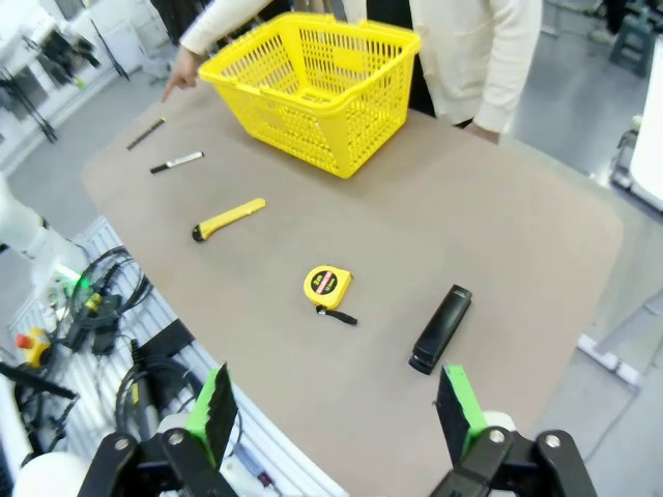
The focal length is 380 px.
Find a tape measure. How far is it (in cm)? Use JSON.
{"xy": [327, 282], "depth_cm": 53.0}
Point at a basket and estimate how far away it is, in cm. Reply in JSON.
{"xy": [314, 85], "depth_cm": 79.5}
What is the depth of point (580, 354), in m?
1.23
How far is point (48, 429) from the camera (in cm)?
65.1
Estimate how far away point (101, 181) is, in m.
0.83
